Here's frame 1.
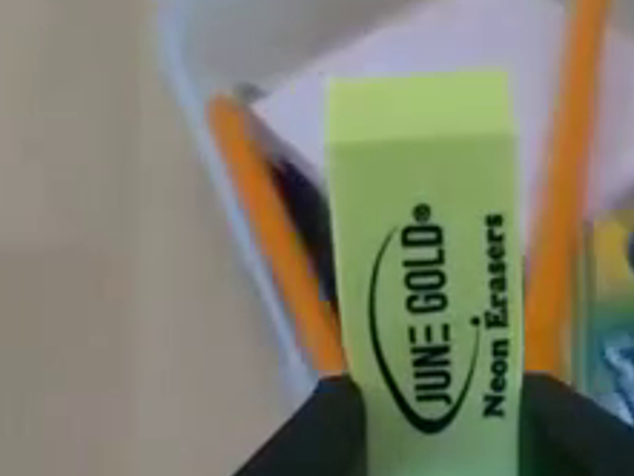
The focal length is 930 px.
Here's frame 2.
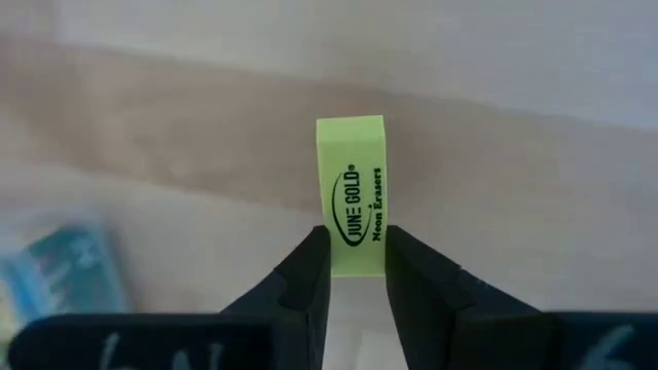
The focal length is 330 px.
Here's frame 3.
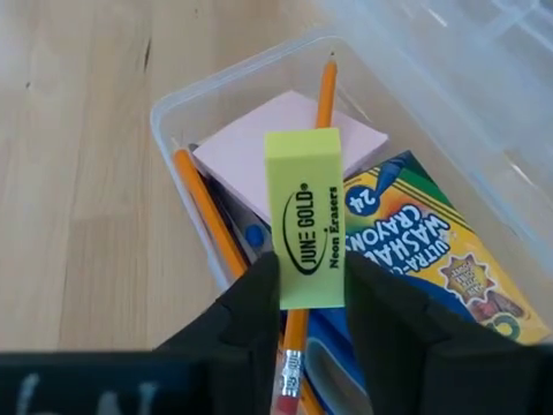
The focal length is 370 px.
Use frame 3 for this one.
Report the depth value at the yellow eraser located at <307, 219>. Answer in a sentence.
It's about 101mm away.
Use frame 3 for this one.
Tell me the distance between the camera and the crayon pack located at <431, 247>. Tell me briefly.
Approximately 162mm.
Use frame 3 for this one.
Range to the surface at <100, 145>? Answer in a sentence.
The camera is 239mm from the surface at <100, 145>.
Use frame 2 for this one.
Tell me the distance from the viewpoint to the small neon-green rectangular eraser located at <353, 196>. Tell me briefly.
About 102mm.
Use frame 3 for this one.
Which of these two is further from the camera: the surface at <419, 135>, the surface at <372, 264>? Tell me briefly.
the surface at <419, 135>
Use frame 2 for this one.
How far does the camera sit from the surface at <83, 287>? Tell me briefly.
140mm, roughly.
